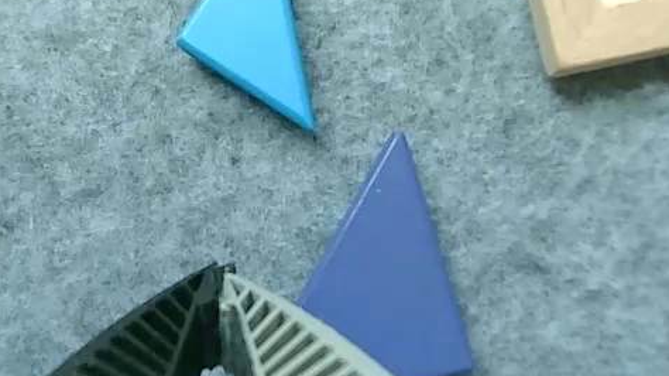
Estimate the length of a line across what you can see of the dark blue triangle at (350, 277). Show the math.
True span ≈ 2.7 cm
Edges: (301, 293), (440, 250)
Span in the image = √((440 - 301)² + (293 - 250)²) = 145 px
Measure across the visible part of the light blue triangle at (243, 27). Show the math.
True span ≈ 2.4 cm
Edges: (177, 41), (294, 18)
Span in the image = √((294 - 177)² + (41 - 18)²) = 119 px
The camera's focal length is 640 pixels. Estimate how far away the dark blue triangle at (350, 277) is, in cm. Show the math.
Distance from the camera = focal length · true span / span in the image = 640 · 2.7 / 145 = 11.9 cm
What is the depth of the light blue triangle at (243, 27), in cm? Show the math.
Distance from the camera = focal length · true span / span in the image = 640 · 2.4 / 119 = 12.9 cm
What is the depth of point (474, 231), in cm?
12.6
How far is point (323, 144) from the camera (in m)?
0.133
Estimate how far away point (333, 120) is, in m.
0.133
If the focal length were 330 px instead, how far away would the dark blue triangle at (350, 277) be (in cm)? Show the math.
Distance from the camera = focal length · true span / span in the image = 330 · 2.7 / 145 = 6.1 cm
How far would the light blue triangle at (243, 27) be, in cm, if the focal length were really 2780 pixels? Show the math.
Distance from the camera = focal length · true span / span in the image = 2780 · 2.4 / 119 = 56.1 cm
